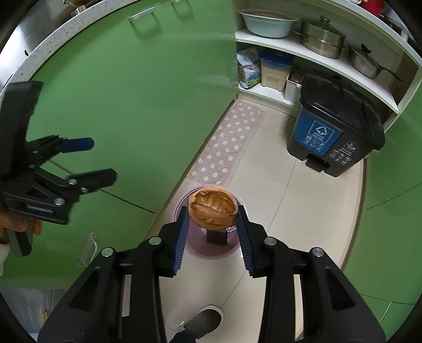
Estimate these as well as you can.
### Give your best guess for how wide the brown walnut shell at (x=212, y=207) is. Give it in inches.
The brown walnut shell at (x=212, y=207): about 1.5 inches.

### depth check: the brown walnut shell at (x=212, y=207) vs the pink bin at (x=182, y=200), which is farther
The pink bin, it's more distant.

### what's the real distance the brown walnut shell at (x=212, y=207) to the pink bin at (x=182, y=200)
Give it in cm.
About 36.5 centimeters, straight-line.

